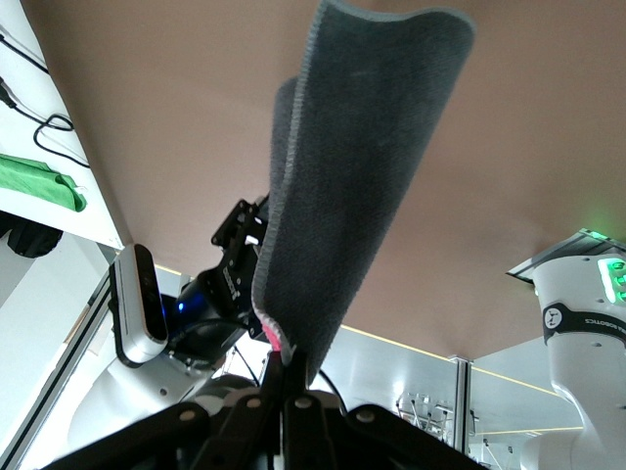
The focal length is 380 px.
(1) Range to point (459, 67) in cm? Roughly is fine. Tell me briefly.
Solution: Roughly 16 cm.
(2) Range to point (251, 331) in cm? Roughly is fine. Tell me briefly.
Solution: Roughly 41 cm.
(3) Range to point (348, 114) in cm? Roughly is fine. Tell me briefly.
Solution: Roughly 16 cm.
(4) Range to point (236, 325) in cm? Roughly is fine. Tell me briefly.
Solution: Roughly 41 cm.
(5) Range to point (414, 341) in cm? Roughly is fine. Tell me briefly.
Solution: Roughly 123 cm.
